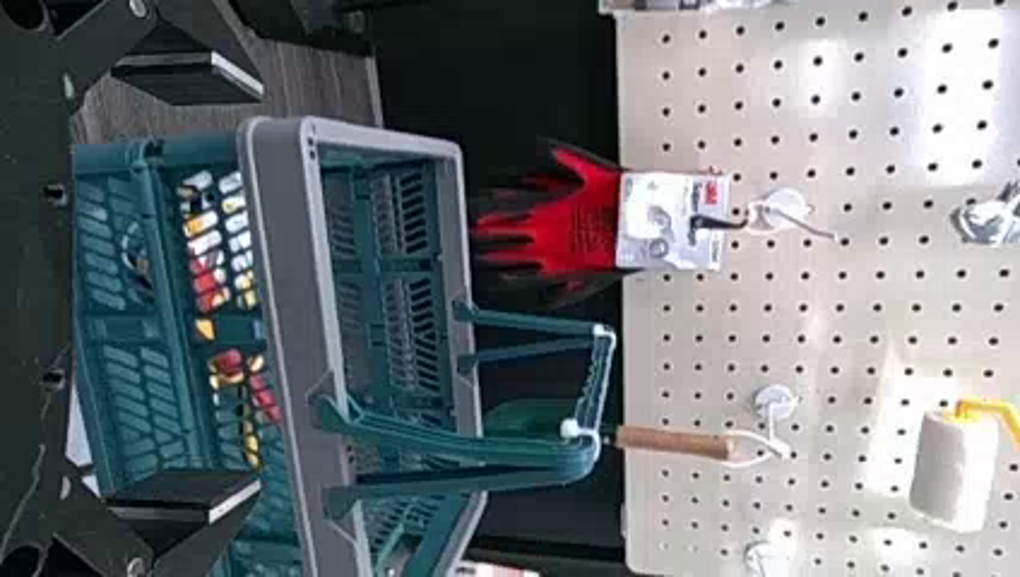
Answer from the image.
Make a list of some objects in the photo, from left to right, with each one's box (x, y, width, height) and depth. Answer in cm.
1. gray green plastic basket: [75, 118, 541, 459]; 45.5 cm
2. teal plastic crate: [238, 118, 378, 459]; 44.3 cm
3. red black work glove: [472, 142, 161, 166]; 42.9 cm
4. white pegboard: [618, 0, 402, 577]; 40.6 cm
5. white wall hook: [724, 385, 75, 84]; 47.4 cm
6. white wall hook: [746, 188, 94, 52]; 43.5 cm
7. white paint roller: [909, 399, 111, 135]; 36.3 cm

